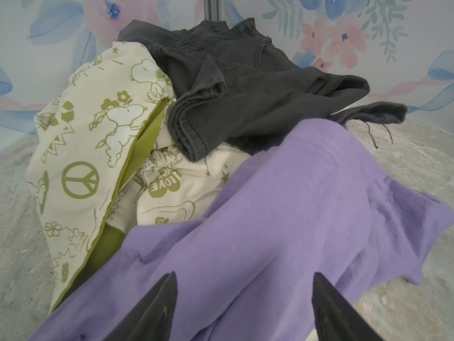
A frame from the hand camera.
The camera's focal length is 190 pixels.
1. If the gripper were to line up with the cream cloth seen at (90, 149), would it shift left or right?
left
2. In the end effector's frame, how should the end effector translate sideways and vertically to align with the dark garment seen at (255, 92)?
right by 2.0 centimetres, up by 5.9 centimetres
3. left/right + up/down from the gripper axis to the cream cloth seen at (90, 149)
left by 13.1 centimetres, up by 2.7 centimetres
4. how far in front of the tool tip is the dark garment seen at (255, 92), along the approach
22.0 centimetres
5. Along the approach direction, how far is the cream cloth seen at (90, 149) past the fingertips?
10.0 centimetres
